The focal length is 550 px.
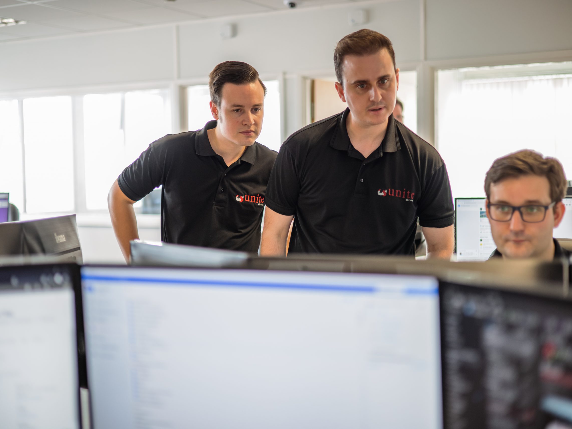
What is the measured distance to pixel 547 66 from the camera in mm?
6213

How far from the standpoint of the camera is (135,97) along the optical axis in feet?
19.1

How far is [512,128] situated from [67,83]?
5.27 meters

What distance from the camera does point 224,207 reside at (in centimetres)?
222

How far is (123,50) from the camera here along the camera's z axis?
563 cm

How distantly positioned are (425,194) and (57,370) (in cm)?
133

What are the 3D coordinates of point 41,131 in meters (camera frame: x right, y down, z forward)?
(-2.86, -0.97, 6.37)

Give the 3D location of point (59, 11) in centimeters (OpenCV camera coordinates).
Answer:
(-203, -182, 490)

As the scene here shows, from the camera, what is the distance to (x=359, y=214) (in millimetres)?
1837

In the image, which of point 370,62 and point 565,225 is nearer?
point 370,62

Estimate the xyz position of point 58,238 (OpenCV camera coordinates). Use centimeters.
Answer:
(-64, 7, 154)

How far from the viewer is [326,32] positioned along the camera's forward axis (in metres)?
4.80

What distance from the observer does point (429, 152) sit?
189 centimetres

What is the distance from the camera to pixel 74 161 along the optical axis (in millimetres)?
6129

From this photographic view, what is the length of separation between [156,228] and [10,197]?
2.41 m

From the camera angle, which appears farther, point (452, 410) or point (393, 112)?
point (393, 112)

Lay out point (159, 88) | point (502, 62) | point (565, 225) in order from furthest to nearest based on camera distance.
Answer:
point (159, 88) > point (502, 62) > point (565, 225)

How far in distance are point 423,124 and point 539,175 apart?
11.0 feet

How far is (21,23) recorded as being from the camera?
17.6 feet

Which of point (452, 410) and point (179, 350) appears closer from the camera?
point (452, 410)

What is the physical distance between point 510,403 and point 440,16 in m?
4.34

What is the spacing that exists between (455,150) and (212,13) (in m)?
3.52

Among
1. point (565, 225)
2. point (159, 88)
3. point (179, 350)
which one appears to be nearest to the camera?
point (179, 350)
